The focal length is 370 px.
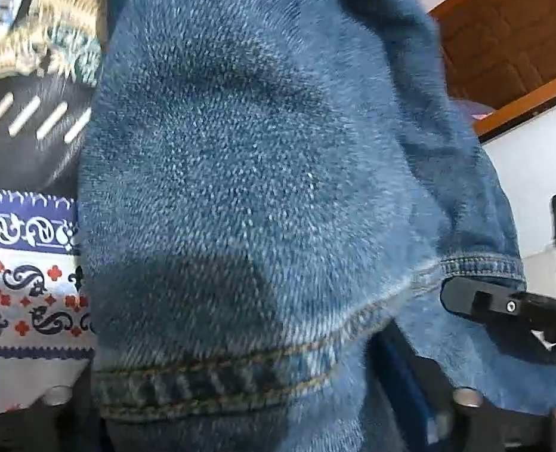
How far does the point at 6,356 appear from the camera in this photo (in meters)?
0.089

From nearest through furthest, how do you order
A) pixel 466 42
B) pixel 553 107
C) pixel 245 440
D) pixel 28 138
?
1. pixel 245 440
2. pixel 28 138
3. pixel 553 107
4. pixel 466 42

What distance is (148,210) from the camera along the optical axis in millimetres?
75

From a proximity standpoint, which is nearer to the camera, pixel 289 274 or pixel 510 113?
pixel 289 274

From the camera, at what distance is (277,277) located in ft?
0.234

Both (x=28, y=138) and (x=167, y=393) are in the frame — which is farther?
(x=28, y=138)

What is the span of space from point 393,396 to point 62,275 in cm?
10.8

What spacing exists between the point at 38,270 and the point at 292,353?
0.086 metres

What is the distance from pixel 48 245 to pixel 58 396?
0.169 feet

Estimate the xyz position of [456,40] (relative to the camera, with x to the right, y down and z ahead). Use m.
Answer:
(0.976, -1.003, 1.643)

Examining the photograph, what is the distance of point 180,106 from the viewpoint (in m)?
0.077

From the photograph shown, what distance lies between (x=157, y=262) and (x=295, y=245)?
28 mm

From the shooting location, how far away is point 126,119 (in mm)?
78

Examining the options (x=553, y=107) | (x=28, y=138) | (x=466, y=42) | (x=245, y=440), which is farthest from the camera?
(x=466, y=42)

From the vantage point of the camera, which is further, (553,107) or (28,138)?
(553,107)

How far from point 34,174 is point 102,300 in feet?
0.187

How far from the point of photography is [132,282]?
2.86 inches

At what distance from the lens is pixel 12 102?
3.74 inches

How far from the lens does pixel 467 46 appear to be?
160.1cm

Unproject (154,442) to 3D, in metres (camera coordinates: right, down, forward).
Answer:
(-0.026, 0.046, 0.065)

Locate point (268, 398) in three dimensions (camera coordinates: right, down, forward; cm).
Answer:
(-0.2, 3.3, 6.5)

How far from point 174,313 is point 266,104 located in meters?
0.048

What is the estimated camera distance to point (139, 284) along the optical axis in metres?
0.072
